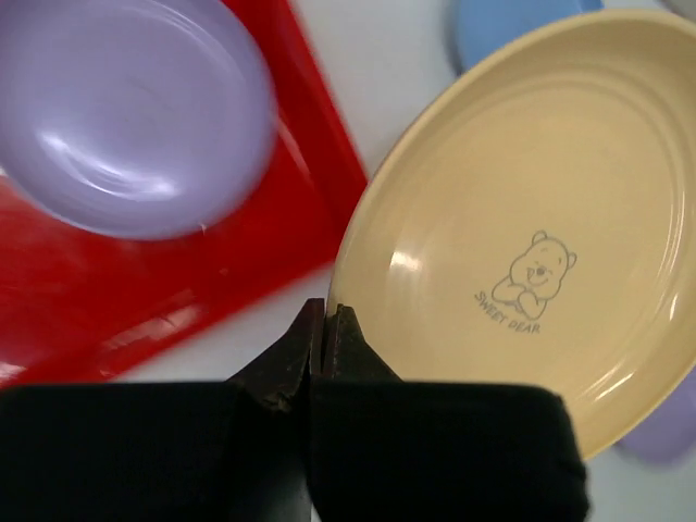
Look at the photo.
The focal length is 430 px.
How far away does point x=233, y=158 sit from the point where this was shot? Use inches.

approximately 13.3 inches

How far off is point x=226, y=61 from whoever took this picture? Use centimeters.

approximately 34.0 centimeters

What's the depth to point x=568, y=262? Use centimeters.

approximately 18.3 centimeters

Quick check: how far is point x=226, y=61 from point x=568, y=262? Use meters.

approximately 0.297 meters

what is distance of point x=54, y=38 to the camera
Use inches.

approximately 11.0 inches

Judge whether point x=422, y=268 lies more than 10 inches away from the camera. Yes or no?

no

